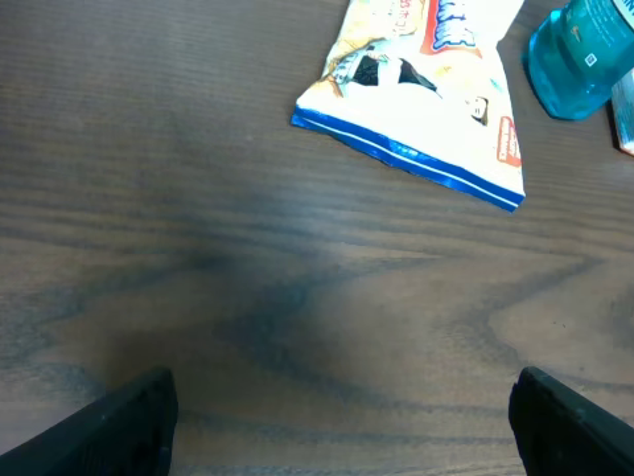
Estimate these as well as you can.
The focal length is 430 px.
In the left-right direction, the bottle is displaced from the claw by 156 millimeters right.
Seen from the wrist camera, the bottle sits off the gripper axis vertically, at 70 millimeters up.
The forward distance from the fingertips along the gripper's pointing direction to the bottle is 216 millimeters.
